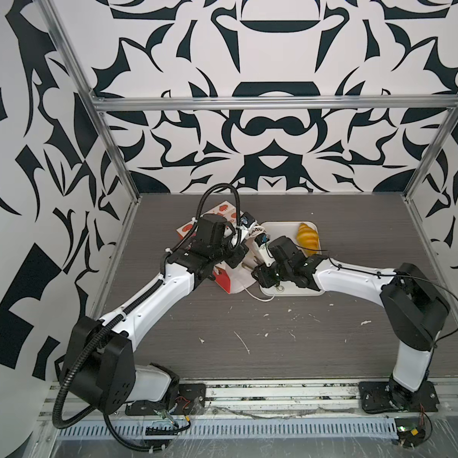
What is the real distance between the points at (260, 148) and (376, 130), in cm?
42.4
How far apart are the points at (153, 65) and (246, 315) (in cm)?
81.4
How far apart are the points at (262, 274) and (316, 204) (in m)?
0.568
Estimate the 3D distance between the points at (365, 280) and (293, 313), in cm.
40.1
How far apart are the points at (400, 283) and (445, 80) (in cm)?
74.7
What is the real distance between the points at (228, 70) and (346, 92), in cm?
38.9
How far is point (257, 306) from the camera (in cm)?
92.1
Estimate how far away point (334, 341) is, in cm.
84.9
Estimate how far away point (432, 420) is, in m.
0.715
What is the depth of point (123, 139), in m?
1.065
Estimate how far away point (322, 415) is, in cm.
72.9
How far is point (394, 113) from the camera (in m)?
1.005
